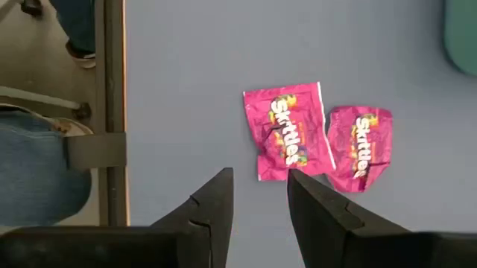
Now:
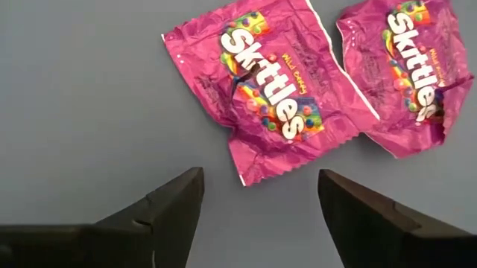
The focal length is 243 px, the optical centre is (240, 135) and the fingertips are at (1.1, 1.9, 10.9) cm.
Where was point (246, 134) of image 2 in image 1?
[268, 155]
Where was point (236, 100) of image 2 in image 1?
[270, 138]
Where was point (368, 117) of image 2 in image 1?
[330, 166]
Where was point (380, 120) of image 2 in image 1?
[335, 170]
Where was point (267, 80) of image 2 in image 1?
[287, 132]
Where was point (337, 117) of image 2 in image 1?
[314, 161]
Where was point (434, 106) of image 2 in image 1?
[365, 171]
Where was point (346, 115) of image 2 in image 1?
[320, 162]
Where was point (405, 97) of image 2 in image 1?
[352, 162]
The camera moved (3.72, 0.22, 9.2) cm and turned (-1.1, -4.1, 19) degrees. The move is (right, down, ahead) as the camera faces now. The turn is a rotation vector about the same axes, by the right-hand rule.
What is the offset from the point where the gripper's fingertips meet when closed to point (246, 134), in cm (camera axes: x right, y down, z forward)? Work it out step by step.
In image 1: (268, 155)
Lens distortion: small
Without the rotation = (268, 155) rotated by (1.1, 4.1, -19) degrees = (290, 137)
Parallax in x = 290 - 246 = 44 px
Pixels from centre = 290 - 240 = 50 px
Depth = (focal length * move right - pixels from centre * move ahead) / parallax = (243 * 3.72 - 50 * 9.2) / 44 = (903.96 - 460) / 44 = 443.96 / 44 = 10.1 cm
Right of the camera = (x - centre x) * depth / focal length = (246 - 240) * 10.1 / 243 = 0.2 cm
Down from the camera = (y - centre y) * depth / focal length = (134 - 135) * 10.1 / 243 = 0.0 cm
From the fingertips = (right, down, depth) - fingertips = (0.2, 0.0, 10.1) - (1.1, 1.9, 10.9) = (-0.9, -1.9, -0.8) cm
Would closing now pinch that exact spot? no
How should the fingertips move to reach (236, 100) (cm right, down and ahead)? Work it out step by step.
In image 1: (270, 138)
Lens distortion: small
Without the rotation = (270, 138) rotated by (1.1, 4.1, -19) degrees = (286, 120)
Parallax in x = 286 - 236 = 50 px
Pixels from centre = 286 - 240 = 46 px
Depth = (focal length * move right - pixels from centre * move ahead) / parallax = (243 * 3.72 - 46 * 9.2) / 50 = (903.96 - 423.2) / 50 = 480.76 / 50 = 9.6 cm
Right of the camera = (x - centre x) * depth / focal length = (236 - 240) * 9.6 / 243 = -0.2 cm
Down from the camera = (y - centre y) * depth / focal length = (100 - 135) * 9.6 / 243 = -1.4 cm
From the fingertips = (right, down, depth) - fingertips = (-0.2, -1.4, 9.6) - (1.1, 1.9, 10.9) = (-1.3, -3.3, -1.3) cm
Would closing now pinch that exact spot? no
